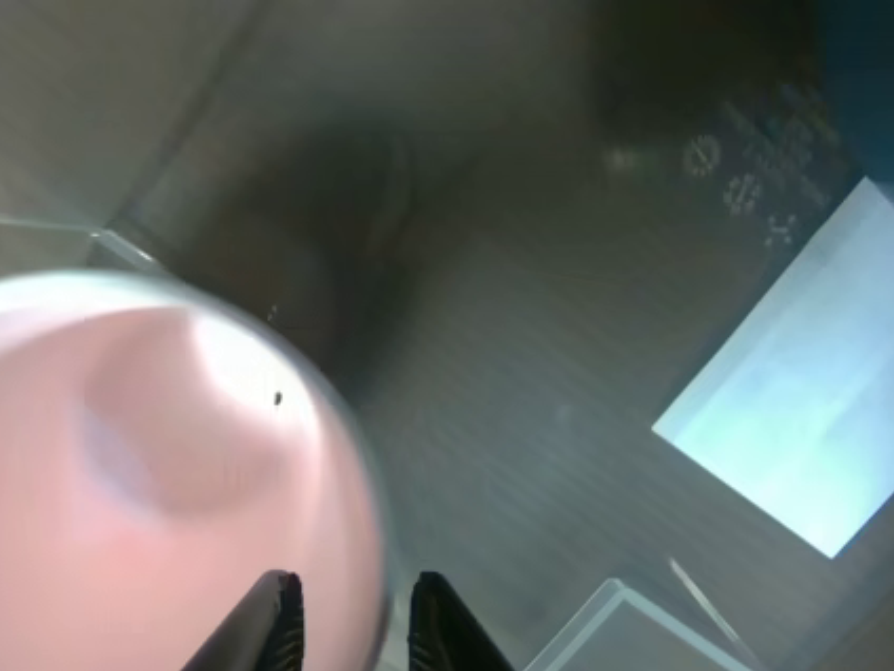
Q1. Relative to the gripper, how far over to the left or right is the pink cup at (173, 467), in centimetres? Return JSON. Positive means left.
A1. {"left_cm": 3.9}

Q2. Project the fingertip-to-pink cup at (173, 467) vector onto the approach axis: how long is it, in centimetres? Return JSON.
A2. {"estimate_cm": 5.7}

